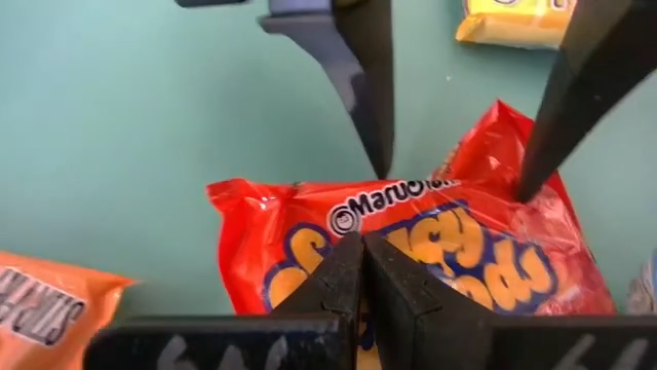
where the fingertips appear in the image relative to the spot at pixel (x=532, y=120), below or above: Below
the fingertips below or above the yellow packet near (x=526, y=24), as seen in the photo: Below
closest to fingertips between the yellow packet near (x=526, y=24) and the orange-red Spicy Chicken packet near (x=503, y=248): The orange-red Spicy Chicken packet
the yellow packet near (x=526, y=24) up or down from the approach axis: Up
